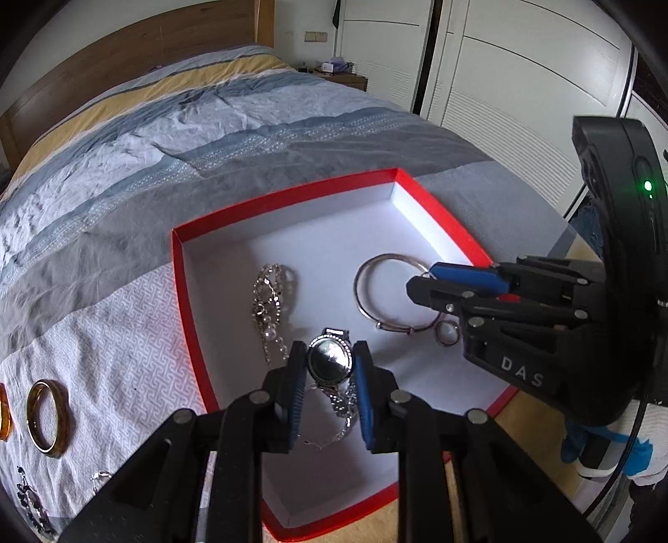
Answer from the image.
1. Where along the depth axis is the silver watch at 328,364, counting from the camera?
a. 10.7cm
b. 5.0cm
a.
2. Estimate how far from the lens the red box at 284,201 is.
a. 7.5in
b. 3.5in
a.
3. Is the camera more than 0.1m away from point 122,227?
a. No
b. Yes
b.
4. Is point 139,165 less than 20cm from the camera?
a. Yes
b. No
b.
